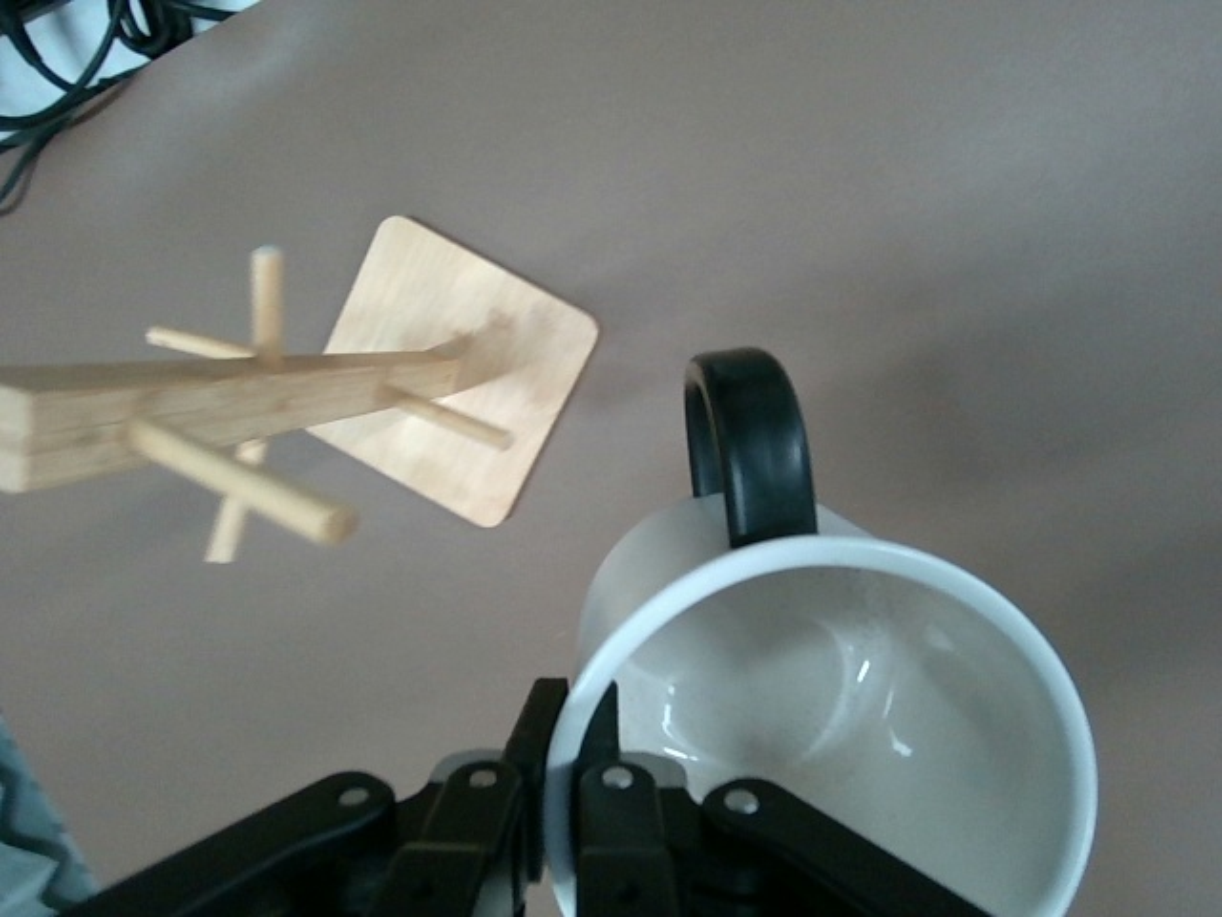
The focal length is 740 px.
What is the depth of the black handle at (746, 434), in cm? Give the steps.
Actual span ≈ 3.6 cm
Edge pixels: (735, 351), (760, 538)
Span in the image = sqrt((760 - 735)^2 + (538 - 351)^2) = 189 px
Distance from the camera = focal length * actual span / span in the image = 740 * 3.6 / 189 = 14.1 cm
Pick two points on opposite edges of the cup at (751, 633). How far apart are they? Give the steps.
Actual span ≈ 8.4 cm
Edge pixels: (579, 633), (1039, 633)
Span in the image = 1039 - 579 = 460 px
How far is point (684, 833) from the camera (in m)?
0.11
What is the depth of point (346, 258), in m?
0.50
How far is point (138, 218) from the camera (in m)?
0.51
